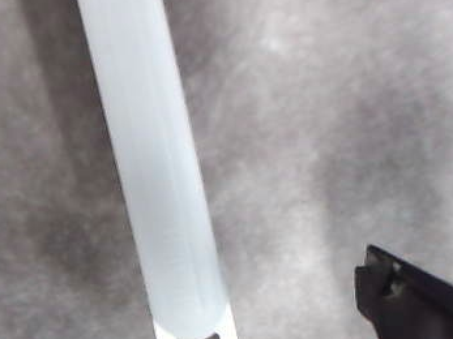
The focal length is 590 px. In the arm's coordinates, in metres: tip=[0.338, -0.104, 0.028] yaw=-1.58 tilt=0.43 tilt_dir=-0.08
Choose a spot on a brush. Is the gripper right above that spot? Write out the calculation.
Brush: pixel (133, 97)
Going straight down, the gripper lands at: (161, 268)
Gap right in the image ≈ -0.005 m
Gap up in the image ≈ 0.039 m
Image right, in the arm's axes = (cos(yaw), sin(yaw)) = (cos(-1.58), sin(-1.58)) = (-0.009, -1.000)
Image up, in the arm's axes = (-sin(yaw), cos(yaw)) = (1.000, -0.009)
Move = gap right × image right + gap up × image up = -0.005 × (-0.009, -1.000) + 0.039 × (1.000, -0.009) = (0.039, 0.005) m
New position = tip + move = (0.338, -0.104) + (0.039, 0.005) = (0.377, -0.099) m
Length of the move = √(0.039² + 0.005²) = 0.039 m
Lined up (within 0.02 m)? 0.039 ≥ 0.02, so no
